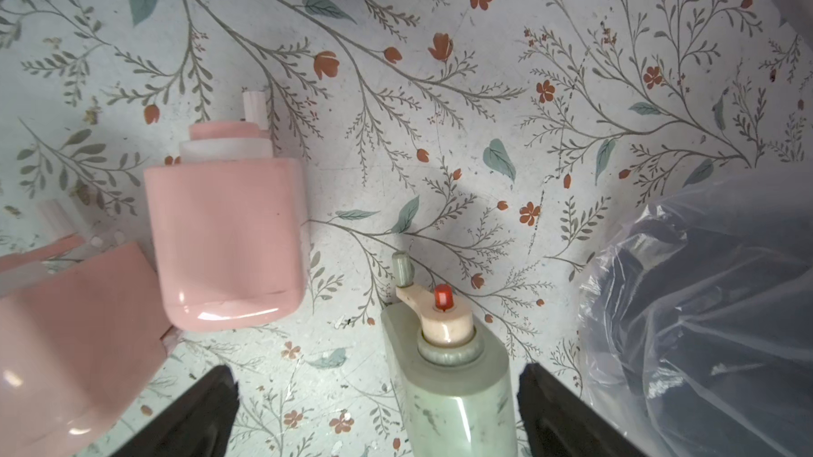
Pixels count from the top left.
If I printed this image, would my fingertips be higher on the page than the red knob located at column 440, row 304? no
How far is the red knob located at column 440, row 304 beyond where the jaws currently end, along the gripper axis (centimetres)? 5.3
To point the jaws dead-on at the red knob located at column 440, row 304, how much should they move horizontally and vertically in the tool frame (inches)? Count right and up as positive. +1.1, -0.8
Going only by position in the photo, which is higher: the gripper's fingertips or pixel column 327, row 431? the gripper's fingertips
